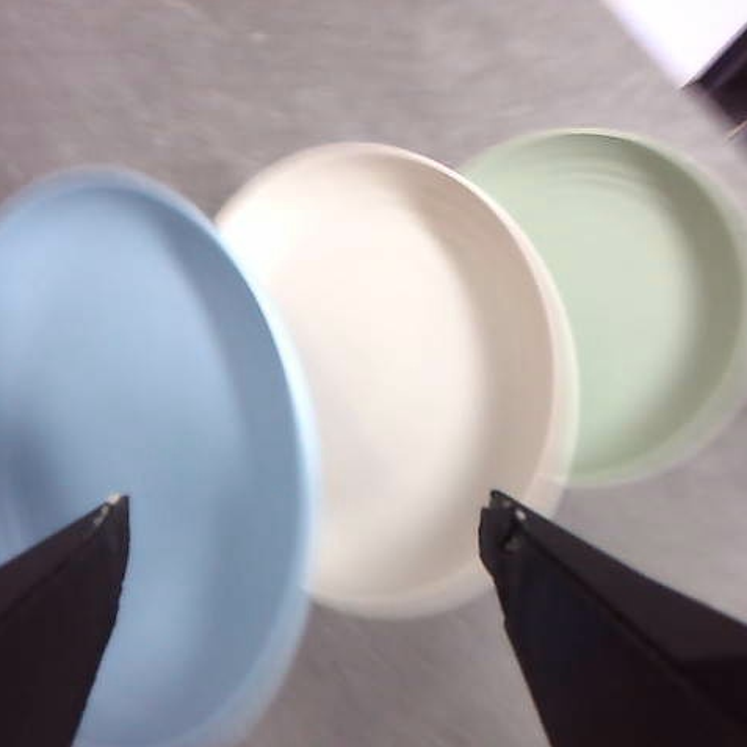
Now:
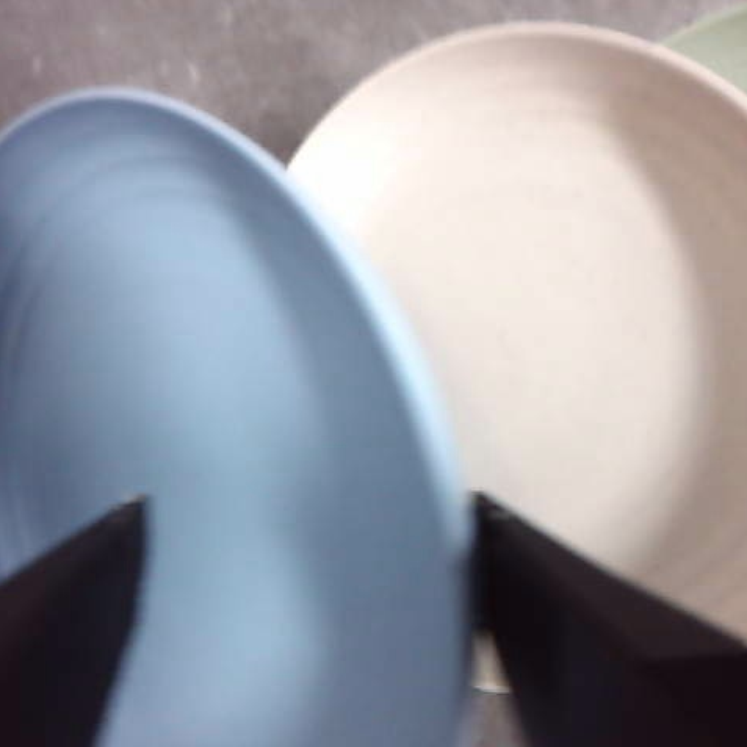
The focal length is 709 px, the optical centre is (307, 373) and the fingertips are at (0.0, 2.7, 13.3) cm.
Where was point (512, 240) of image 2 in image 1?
[363, 287]
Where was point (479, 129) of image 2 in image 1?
[337, 213]
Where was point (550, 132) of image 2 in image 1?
[383, 216]
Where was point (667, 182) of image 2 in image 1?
[455, 248]
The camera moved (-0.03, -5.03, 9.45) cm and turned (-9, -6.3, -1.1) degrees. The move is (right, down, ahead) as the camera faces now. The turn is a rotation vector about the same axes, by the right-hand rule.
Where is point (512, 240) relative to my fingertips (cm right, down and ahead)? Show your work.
Match in image 1: (363, 287)
Lens distortion: small
Without the rotation = (363, 287) rotated by (9, 6.3, 1.1) degrees = (449, 170)
Parallax in y = 170 - 240 = -70 px
Pixels from centre = 170 - 373 = -203 px
Depth = (focal length * move down - pixels from centre * move ahead) / parallax = (709 * (-5.03) - (-203) * 9.45) / (-70) = (-3566.27 - (-1918.35)) / (-70) = -1647.92 / (-70) = 23.5 cm
Right of the camera = (x - centre x) * depth / focal length = (512 - 307) * 23.5 / 709 = 6.8 cm
Down from the camera = (y - centre y) * depth / focal length = (240 - 373) * 23.5 / 709 = -4.4 cm
From the fingertips = (right, down, depth) - fingertips = (6.8, -4.4, 23.5) - (0.0, 2.7, 13.3) = (6.8, -7.1, 10.2) cm
Between the fingers? no
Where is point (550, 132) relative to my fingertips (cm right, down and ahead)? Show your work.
Match in image 1: (383, 216)
Lens distortion: small
Without the rotation = (383, 216) rotated by (9, 6.3, 1.1) degrees = (473, 92)
Parallax in x = 473 - 550 = -77 px
Pixels from centre = 473 - 307 = 166 px
Depth = (focal length * move right - pixels from centre * move ahead) / parallax = (709 * (-0.03) - 166 * 9.45) / (-77) = (-21.27 - 1568.7) / (-77) = -1589.97 / (-77) = 20.6 cm
Right of the camera = (x - centre x) * depth / focal length = (550 - 307) * 20.6 / 709 = 7.1 cm
Down from the camera = (y - centre y) * depth / focal length = (132 - 373) * 20.6 / 709 = -7.0 cm
From the fingertips = (right, down, depth) - fingertips = (7.1, -7.0, 20.6) - (0.0, 2.7, 13.3) = (7.1, -9.7, 7.3) cm
Between the fingers? no
